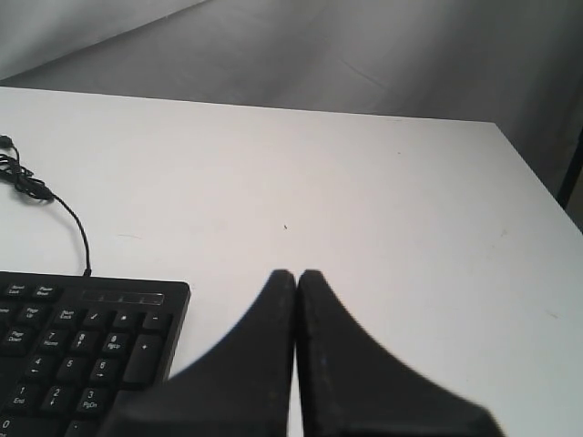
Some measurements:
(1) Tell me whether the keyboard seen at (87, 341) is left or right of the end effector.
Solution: left
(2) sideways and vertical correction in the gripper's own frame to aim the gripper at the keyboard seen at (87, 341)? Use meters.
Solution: left by 0.128 m, down by 0.110 m
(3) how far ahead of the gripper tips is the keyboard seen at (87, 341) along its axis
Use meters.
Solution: 0.138 m
